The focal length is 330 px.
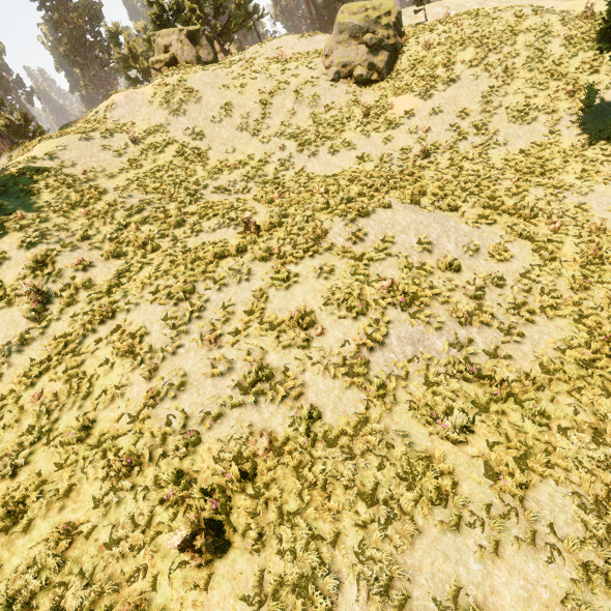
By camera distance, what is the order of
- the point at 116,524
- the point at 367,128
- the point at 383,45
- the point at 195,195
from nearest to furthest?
the point at 116,524
the point at 195,195
the point at 367,128
the point at 383,45

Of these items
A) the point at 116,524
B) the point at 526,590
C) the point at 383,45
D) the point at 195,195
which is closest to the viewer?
the point at 526,590

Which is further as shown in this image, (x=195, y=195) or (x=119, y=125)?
(x=119, y=125)

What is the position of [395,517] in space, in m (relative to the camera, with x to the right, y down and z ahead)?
(1.39, 3.29, 5.23)

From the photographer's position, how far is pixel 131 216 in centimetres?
1296

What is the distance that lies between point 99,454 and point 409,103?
19.6 metres

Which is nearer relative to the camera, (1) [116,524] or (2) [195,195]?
(1) [116,524]

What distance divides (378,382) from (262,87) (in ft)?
61.9

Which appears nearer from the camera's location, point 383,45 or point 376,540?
point 376,540

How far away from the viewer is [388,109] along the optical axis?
17406 mm

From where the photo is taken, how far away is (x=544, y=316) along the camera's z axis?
9076mm

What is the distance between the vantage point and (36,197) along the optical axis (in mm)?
13050

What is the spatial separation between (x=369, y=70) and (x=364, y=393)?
1906 cm

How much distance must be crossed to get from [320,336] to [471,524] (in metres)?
4.58

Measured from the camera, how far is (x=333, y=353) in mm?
7869

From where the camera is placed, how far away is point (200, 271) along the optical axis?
1010 cm

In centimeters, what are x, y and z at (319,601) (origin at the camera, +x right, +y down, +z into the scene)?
(18, 392, 446)

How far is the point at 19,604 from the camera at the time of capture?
4.70 metres

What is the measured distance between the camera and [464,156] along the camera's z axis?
15.2 meters

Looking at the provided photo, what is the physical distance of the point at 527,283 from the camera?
9.77m

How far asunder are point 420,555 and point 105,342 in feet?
27.4

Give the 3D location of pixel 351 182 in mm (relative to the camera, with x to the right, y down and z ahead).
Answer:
(1981, -5326, 14331)

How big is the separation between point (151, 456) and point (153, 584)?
2.15m
